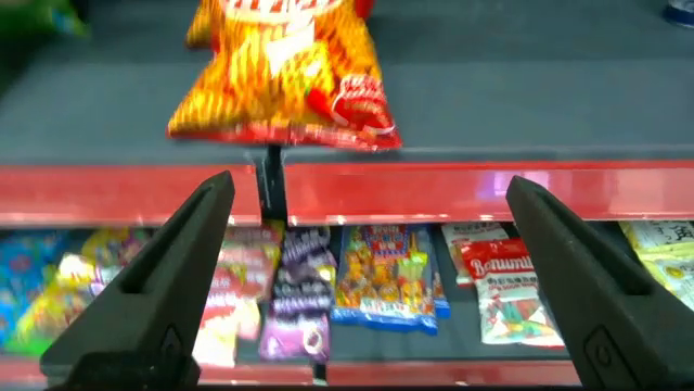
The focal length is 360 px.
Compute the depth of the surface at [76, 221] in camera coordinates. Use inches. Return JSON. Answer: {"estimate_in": 9.9}
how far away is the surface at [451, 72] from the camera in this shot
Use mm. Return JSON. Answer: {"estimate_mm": 286}
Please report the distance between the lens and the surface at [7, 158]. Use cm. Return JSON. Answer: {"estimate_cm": 23.4}
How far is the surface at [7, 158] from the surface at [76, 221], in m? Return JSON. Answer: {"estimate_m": 0.057}
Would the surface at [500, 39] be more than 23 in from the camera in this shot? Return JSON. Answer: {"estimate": false}
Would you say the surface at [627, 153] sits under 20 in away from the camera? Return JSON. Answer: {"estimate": true}
